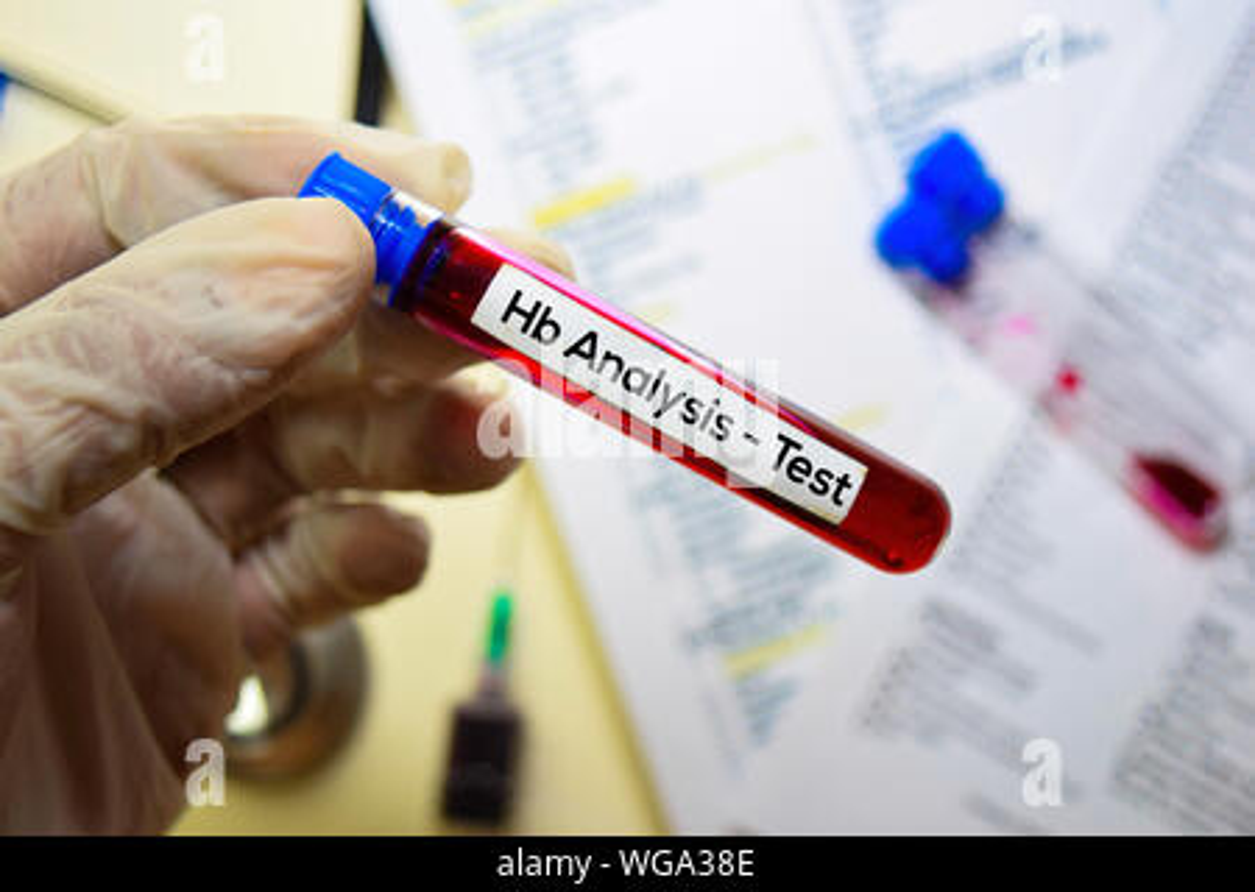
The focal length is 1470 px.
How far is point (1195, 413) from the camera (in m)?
0.266
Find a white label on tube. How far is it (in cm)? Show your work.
Position in the image: (667, 394)
Edges: (486, 291), (852, 500)
Span in the image = sqrt((852 - 486)^2 + (500 - 291)^2) = 421 px
Real span: about 5.4 cm
Depth = focal length * real span / span in the image = 1470 * 5.4 / 421 = 18.9 cm
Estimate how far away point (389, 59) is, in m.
0.272
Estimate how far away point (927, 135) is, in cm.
26.8
